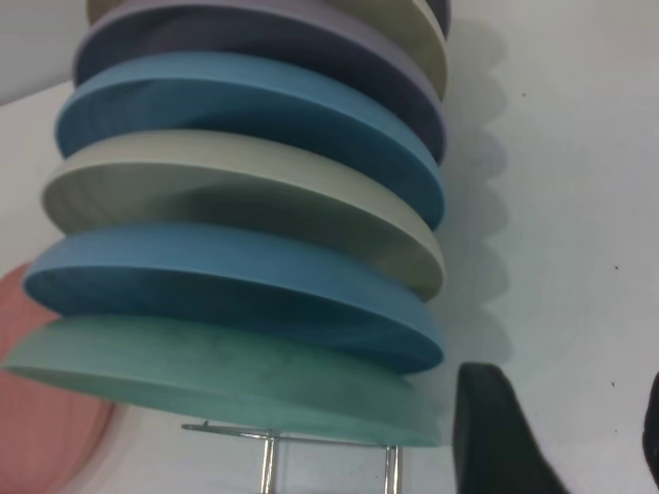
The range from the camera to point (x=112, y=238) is 23.1 cm.
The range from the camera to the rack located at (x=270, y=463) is 39.9 cm.
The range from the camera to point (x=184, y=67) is 24.2 cm.
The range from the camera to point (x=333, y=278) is 22.8 cm.
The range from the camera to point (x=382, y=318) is 24.1 cm.
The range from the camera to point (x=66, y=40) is 58.3 cm.
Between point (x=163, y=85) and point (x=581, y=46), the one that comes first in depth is point (x=163, y=85).
